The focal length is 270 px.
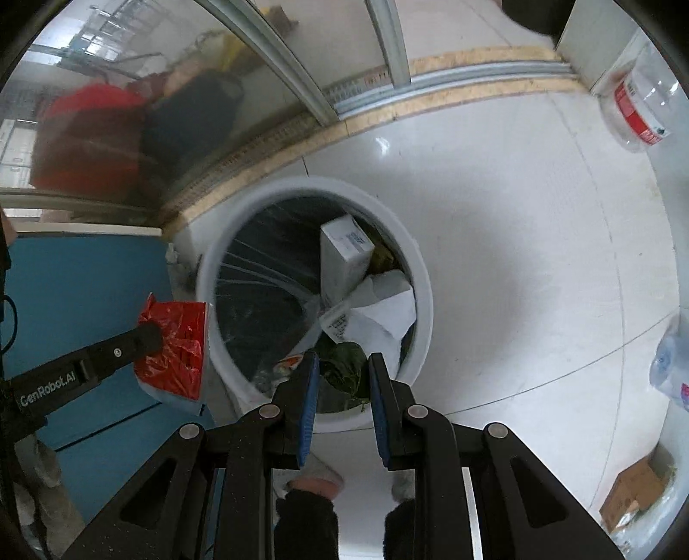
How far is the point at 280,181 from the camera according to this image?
0.726ft

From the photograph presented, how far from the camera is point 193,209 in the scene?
571 mm

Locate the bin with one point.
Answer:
(424,276)

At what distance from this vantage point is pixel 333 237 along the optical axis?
0.721ft

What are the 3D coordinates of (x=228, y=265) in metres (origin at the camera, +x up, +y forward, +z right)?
(0.031, 0.272, -0.126)

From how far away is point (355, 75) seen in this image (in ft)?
1.260

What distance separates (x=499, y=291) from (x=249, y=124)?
557 mm

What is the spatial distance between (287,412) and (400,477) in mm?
552

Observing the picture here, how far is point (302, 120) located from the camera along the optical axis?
451mm

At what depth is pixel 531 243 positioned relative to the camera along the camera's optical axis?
378 mm

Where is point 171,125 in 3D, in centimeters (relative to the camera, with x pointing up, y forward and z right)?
(29.3, 32.2, -30.1)

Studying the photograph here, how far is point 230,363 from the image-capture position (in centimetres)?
27.3

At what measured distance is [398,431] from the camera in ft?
0.233

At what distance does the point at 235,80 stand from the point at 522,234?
21.37 inches

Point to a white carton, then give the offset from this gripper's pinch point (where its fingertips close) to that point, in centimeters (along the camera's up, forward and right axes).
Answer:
[345,254], offset (6.8, 8.8, 0.1)

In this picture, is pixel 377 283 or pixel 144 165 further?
pixel 144 165

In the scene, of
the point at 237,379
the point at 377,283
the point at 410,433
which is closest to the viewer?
the point at 410,433

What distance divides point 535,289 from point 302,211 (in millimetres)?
409

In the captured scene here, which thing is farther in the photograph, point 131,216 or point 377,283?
point 131,216

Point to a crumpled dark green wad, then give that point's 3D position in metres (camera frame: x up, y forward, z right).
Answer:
(345,366), at (-0.035, 0.125, 0.001)
